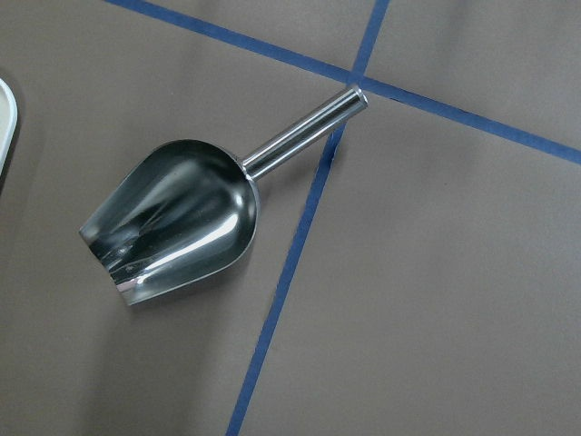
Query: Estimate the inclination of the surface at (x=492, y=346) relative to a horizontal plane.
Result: approx. 0 degrees
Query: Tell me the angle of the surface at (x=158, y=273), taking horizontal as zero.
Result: approx. 8 degrees
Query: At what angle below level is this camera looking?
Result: approx. 86 degrees
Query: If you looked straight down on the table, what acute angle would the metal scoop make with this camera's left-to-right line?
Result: approx. 36 degrees
